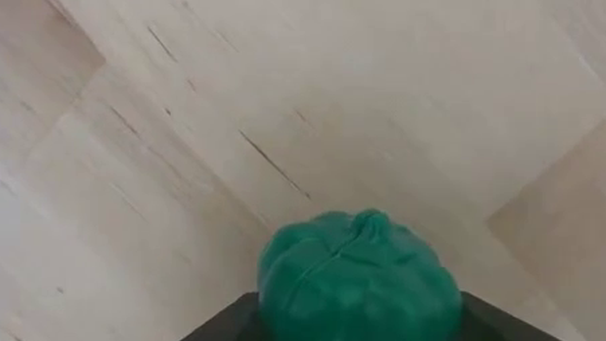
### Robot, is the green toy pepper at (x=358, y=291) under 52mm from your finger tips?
yes

